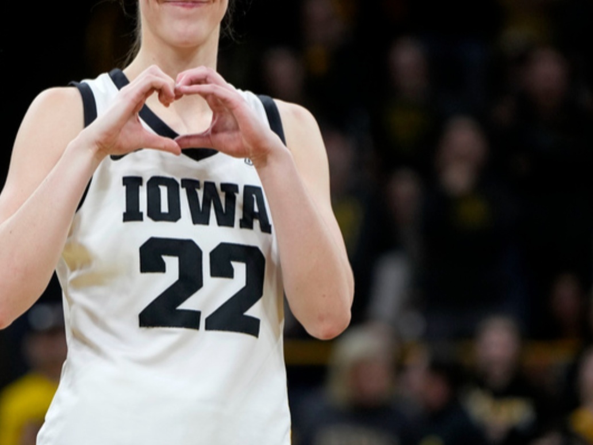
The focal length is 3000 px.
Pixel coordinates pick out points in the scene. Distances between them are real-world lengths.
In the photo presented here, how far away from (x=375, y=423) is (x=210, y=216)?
1024 cm

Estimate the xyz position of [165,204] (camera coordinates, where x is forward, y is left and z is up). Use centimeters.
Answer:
(618, 27, 4)

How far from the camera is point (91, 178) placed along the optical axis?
20.2ft

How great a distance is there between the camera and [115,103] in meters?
5.91

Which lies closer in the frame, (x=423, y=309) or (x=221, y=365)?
(x=221, y=365)

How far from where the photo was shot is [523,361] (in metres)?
17.5

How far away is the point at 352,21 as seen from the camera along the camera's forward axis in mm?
23219

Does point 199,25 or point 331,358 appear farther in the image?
point 331,358

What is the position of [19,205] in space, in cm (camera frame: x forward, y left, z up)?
(615, 57, 3)

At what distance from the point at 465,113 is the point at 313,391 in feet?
11.1

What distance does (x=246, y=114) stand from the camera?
5.97 metres

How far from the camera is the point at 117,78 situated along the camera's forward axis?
6542mm

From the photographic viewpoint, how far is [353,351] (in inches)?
651

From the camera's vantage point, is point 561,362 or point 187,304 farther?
point 561,362

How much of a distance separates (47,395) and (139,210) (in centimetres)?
1068

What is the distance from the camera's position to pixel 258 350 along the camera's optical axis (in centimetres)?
614

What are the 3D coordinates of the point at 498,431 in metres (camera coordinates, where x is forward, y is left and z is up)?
(16.33, -1.10, -1.13)

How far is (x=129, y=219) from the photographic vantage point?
612 cm

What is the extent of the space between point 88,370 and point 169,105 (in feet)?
2.01

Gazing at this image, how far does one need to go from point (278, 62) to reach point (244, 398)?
1499cm

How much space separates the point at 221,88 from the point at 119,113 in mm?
232
